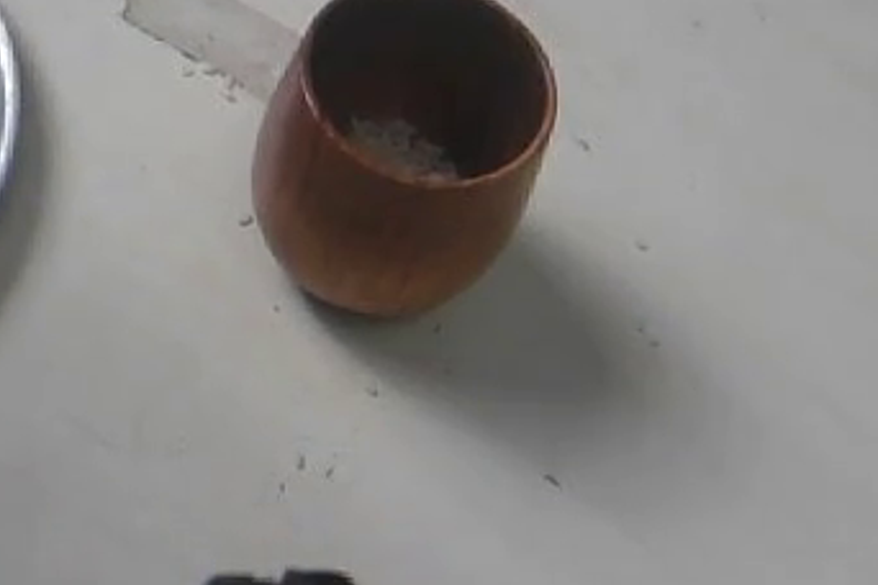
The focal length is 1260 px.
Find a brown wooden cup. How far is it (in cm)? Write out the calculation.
Position in the image: (381, 237)
Edge pixels: (278, 85), (521, 207)
Size in pixels = √((521 − 278)² + (207 − 85)²) = 272 px
True size ≈ 6.9 cm
Distance from the camera = focal length × true size / size in pixels = 1260 × 6.9 / 272 = 32.0 cm
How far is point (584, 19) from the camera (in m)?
0.435
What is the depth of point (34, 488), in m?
0.329
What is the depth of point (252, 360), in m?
0.356
